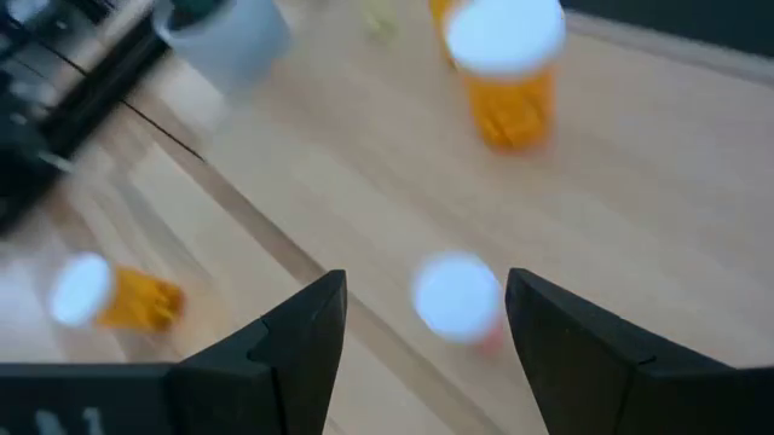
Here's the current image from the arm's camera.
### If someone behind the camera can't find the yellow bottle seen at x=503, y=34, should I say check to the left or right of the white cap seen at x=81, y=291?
right

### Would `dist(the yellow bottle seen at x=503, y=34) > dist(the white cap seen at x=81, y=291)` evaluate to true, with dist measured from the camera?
no

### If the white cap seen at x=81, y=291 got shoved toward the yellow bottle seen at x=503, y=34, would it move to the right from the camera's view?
yes

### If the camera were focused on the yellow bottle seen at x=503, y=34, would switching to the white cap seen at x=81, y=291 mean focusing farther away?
yes

